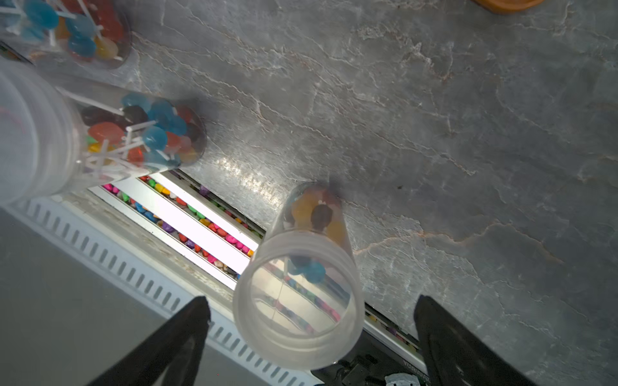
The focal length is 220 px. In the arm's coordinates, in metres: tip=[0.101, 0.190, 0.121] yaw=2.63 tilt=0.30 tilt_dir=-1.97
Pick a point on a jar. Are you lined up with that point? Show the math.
Jar: at (87, 133)
Where the gripper would land: (316, 224)
Gap right in the image ≈ -0.105 m
Gap up in the image ≈ 0.072 m
Image right, in the arm's axes = (cos(yaw), sin(yaw)) = (cos(2.63), sin(2.63)) = (-0.872, 0.490)
Image up, in the arm's axes = (-sin(yaw), cos(yaw)) = (-0.490, -0.872)
Move = gap right × image right + gap up × image up = -0.105 × (-0.872, 0.490) + 0.072 × (-0.490, -0.872) = (0.056, -0.114) m
Goal = tip + move = (0.101, 0.190) + (0.056, -0.114) = (0.157, 0.076) m
Distance to move = √(0.056² + (-0.114)²) = 0.127 m
Lined up (within 0.02 m)? 0.127 ≥ 0.02, so no
